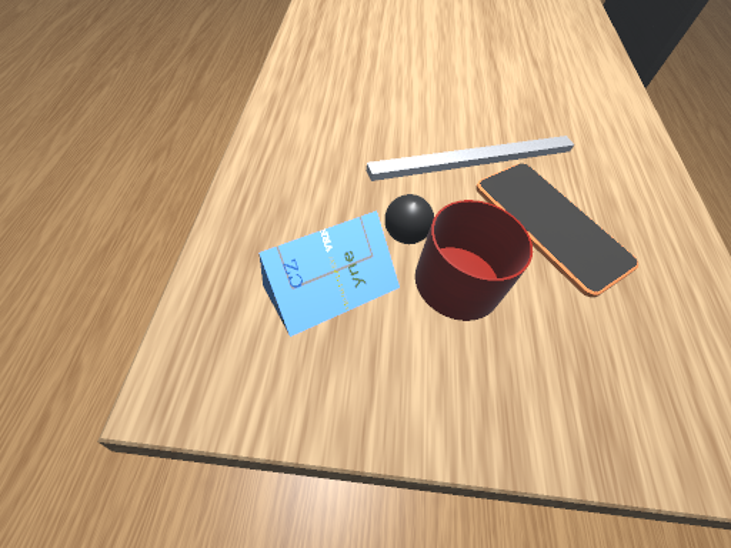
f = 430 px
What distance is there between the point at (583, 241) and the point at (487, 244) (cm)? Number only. 10.4
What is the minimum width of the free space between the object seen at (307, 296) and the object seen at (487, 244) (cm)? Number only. 1.4
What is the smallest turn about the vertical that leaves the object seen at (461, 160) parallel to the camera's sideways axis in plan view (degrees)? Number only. 19
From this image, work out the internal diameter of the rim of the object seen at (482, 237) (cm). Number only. 7.3
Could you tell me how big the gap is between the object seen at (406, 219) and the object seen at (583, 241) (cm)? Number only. 8.0
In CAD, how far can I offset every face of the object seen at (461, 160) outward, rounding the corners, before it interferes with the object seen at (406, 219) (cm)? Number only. 5.2
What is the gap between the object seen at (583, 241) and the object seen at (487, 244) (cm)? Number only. 5.2
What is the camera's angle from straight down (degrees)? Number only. 36
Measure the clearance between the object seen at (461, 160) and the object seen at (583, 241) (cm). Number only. 1.2
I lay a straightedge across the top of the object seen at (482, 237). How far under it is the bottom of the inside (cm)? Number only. 5.8
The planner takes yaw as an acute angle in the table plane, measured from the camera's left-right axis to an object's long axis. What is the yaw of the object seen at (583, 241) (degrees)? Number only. 56
